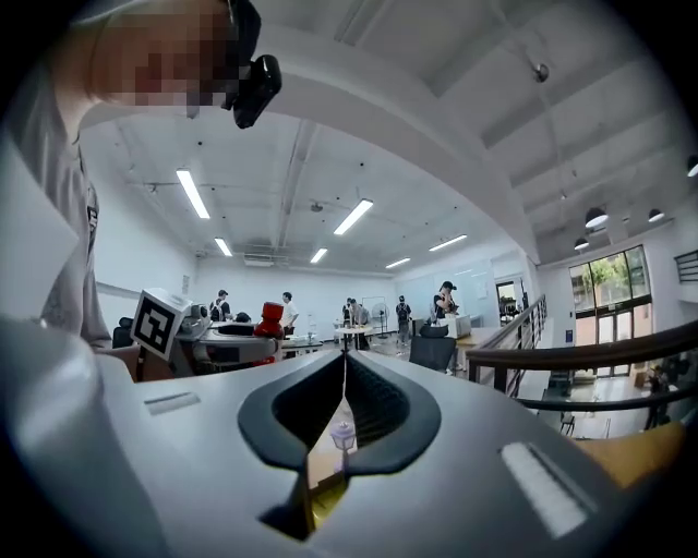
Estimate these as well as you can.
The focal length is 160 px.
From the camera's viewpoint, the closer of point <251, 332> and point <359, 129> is point <251, 332>.
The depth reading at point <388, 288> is 6.89 m.
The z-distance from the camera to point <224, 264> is 5.01 m.
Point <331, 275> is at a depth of 6.34 m.
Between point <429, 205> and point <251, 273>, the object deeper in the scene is point <251, 273>.
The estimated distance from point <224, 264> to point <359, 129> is 6.24 m.
